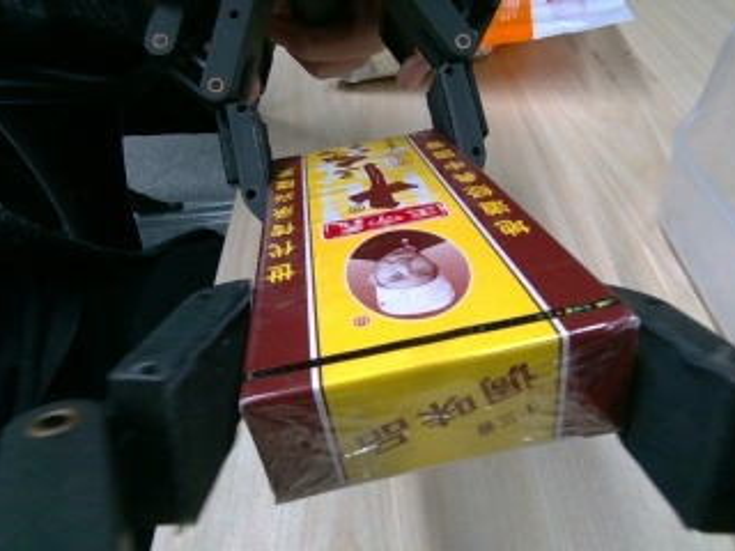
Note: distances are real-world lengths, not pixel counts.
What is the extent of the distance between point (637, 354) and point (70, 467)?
0.077m

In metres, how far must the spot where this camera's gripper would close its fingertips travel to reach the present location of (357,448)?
0.034

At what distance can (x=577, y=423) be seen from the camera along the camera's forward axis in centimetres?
7.8

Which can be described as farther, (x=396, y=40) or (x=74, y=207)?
(x=74, y=207)

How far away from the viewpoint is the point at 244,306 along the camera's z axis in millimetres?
88

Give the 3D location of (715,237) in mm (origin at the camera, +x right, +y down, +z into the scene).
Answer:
(136, -15, 193)

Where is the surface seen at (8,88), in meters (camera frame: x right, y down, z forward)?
(-0.260, -0.136, 0.361)

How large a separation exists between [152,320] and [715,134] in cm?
34.5

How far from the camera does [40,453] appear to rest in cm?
5.9

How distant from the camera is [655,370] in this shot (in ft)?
0.236

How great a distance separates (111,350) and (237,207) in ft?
0.435

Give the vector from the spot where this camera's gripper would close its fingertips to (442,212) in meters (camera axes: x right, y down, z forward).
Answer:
(0.009, -0.022, 0.013)

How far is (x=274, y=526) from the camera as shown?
0.577 feet

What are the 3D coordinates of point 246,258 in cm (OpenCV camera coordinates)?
(-6.4, -0.9, 26.7)

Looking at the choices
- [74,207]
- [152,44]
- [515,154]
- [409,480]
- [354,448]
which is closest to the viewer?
[354,448]

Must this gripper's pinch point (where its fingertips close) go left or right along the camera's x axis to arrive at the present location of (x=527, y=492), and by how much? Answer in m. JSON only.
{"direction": "right", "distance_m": 0.046}

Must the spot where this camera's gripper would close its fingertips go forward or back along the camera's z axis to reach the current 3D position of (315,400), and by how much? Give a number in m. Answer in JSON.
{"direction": "back", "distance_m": 0.026}

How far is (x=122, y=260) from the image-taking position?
14.48 inches

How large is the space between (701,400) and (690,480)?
0.013 meters

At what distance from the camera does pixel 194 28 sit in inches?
6.21

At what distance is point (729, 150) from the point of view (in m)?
0.237

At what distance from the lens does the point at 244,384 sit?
0.071 m

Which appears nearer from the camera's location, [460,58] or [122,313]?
[460,58]

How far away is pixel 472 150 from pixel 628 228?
13.6 cm

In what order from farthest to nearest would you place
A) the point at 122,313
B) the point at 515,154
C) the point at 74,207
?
the point at 74,207 > the point at 122,313 > the point at 515,154

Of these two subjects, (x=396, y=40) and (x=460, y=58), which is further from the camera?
(x=396, y=40)

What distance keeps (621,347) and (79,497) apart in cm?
7.1
